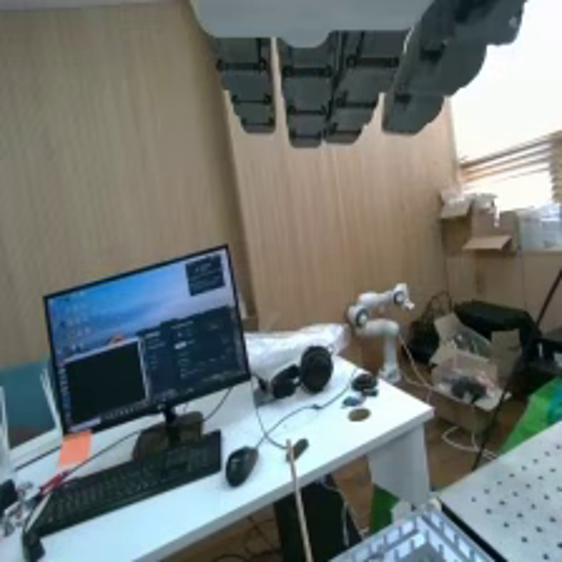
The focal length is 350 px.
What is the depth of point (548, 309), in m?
2.396
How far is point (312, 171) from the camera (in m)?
2.789
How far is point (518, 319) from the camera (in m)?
2.089
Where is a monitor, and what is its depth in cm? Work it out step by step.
Location: (151, 344)
Edge pixels: (51, 368), (239, 316)
Apparent size = √((239 - 51)² + (368 - 316)²) = 195 px
True size ≈ 54.5 cm
Distance = focal length · true size / apparent size = 350 · 54.5 / 195 = 97.8 cm
